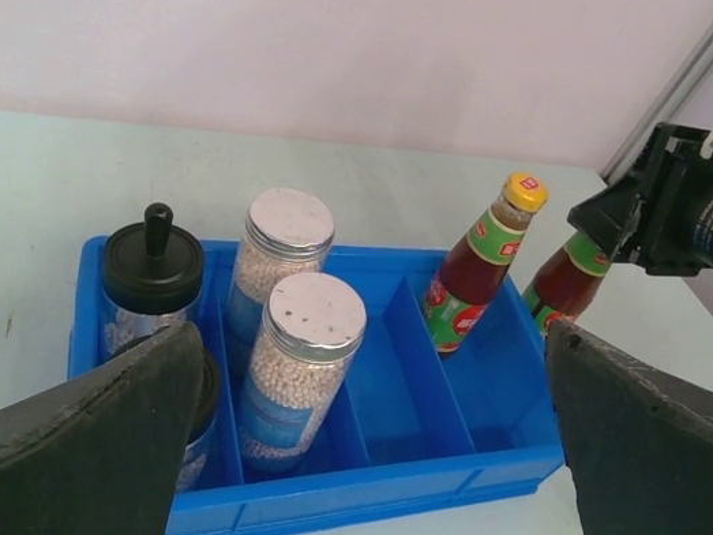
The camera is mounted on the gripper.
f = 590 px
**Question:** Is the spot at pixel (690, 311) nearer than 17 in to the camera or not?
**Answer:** no

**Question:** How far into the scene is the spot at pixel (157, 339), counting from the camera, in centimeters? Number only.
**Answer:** 12.7

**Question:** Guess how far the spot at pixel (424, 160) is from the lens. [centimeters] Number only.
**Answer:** 77.6

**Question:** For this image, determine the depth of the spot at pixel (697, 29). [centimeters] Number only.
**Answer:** 77.3

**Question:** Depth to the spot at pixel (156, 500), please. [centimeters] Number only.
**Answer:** 11.7

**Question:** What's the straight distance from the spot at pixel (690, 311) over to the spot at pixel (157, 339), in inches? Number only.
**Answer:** 30.1

